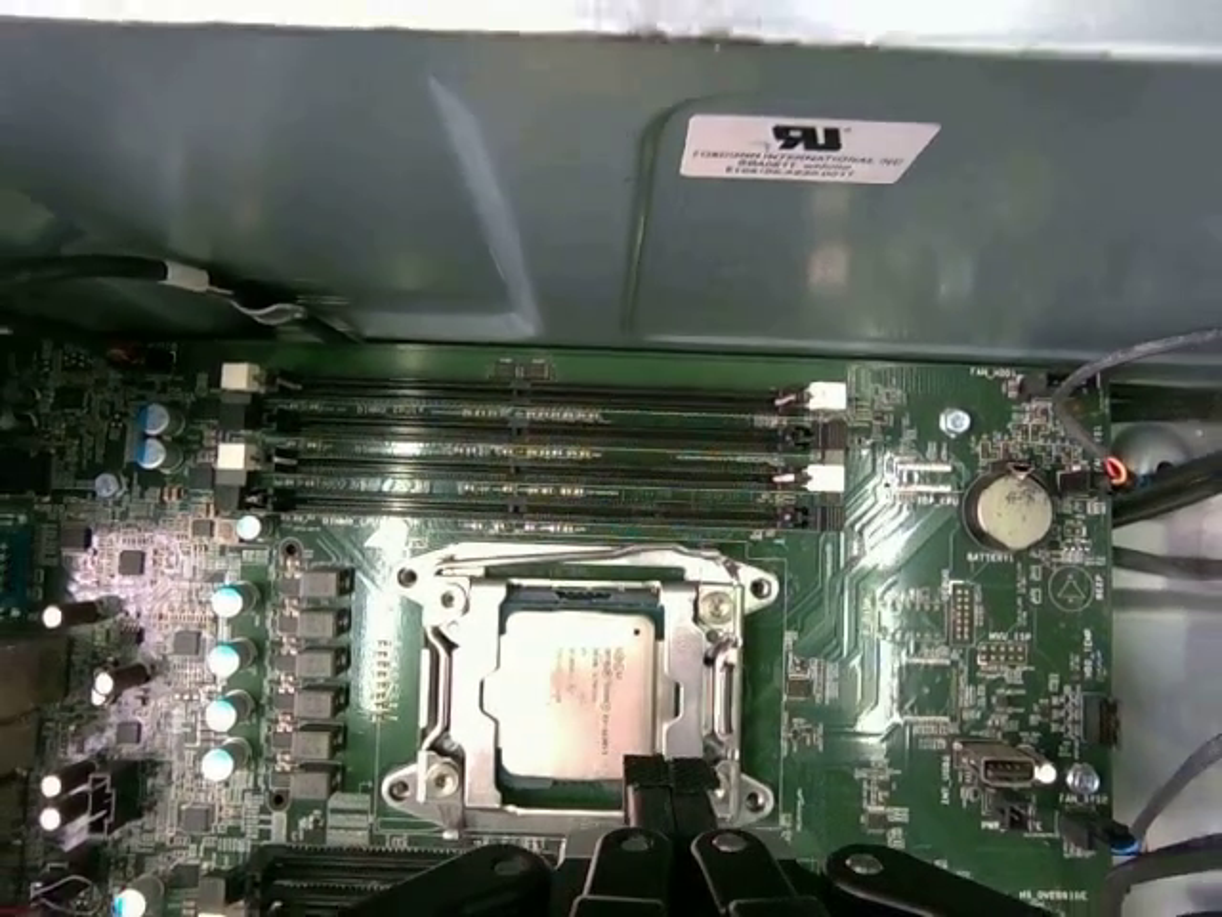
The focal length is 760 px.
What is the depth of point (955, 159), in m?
0.097
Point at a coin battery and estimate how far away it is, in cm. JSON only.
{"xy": [1009, 507], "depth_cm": 19.8}
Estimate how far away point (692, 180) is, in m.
0.107
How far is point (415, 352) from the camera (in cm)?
20.4
